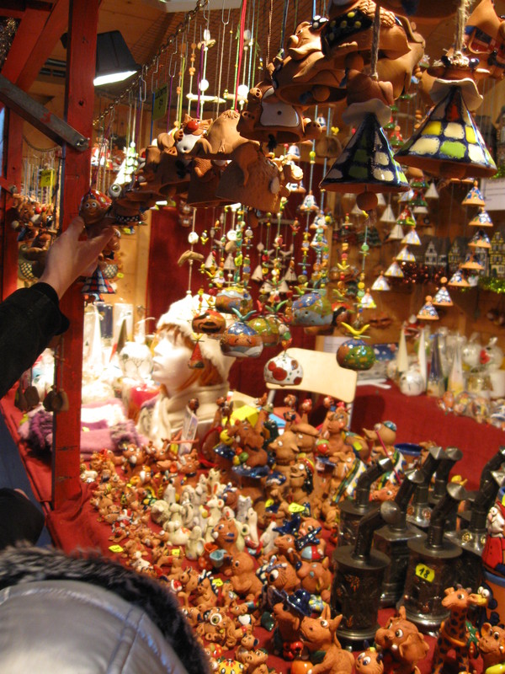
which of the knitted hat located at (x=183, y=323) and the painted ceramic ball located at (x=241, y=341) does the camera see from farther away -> The knitted hat.
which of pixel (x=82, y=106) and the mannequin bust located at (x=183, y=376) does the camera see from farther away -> The mannequin bust located at (x=183, y=376).
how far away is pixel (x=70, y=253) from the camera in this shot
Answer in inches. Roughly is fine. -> 66 in.
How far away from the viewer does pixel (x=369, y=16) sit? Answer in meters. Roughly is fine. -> 1.22 m.
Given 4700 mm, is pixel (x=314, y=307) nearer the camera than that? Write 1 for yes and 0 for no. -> 1
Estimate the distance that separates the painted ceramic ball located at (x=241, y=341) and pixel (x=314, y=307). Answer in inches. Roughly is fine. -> 9 in.
